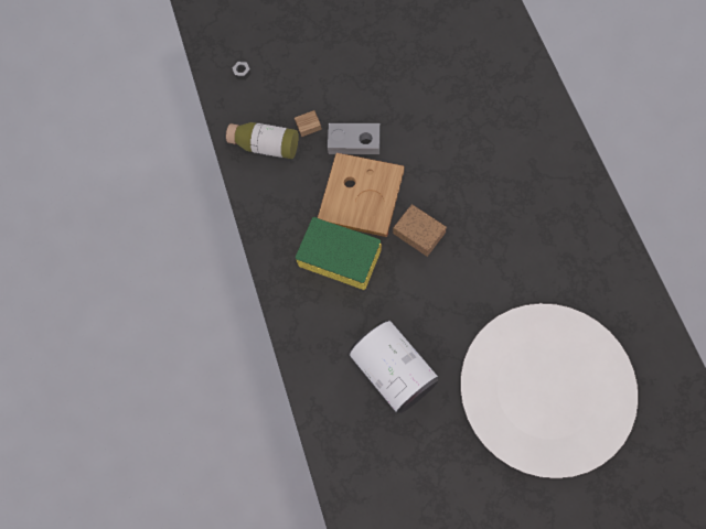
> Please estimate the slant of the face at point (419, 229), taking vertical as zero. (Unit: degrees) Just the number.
90
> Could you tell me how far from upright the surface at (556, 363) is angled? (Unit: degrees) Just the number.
90
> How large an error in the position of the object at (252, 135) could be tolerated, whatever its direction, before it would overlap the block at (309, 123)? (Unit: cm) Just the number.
0.6
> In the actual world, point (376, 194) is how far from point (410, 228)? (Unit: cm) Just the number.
8.5
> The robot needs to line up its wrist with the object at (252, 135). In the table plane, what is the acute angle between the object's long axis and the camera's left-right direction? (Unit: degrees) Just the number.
13
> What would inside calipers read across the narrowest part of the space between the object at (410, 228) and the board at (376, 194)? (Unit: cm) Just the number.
0.8
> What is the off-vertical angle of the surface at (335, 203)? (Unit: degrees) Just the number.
90
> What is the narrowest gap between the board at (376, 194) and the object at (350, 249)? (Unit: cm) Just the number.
0.7
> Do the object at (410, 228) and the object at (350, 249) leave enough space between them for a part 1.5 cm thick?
yes
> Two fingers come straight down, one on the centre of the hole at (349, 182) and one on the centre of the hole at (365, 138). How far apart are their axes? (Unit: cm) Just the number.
7.4
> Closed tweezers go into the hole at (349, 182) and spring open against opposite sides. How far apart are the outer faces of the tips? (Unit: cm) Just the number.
1.9
